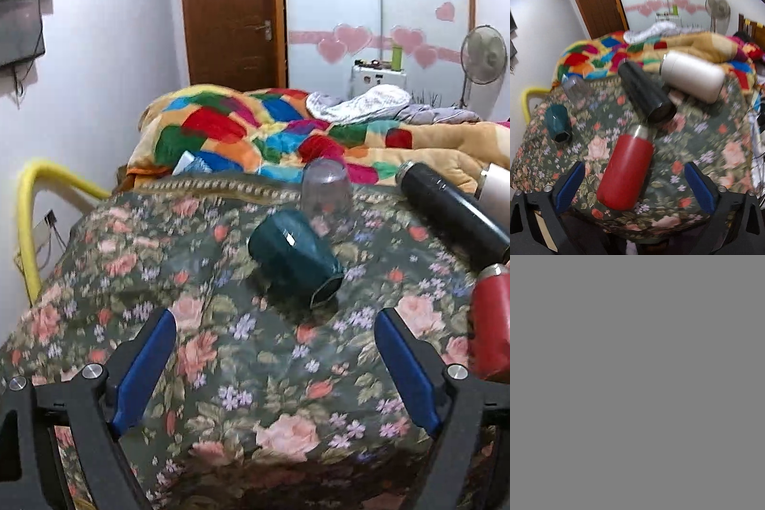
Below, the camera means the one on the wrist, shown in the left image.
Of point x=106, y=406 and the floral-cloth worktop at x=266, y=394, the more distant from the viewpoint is the floral-cloth worktop at x=266, y=394.
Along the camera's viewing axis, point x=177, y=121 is 721 mm out.
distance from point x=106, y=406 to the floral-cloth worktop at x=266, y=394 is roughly 182 mm
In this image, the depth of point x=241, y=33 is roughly 2070 mm.
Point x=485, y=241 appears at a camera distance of 256 mm.
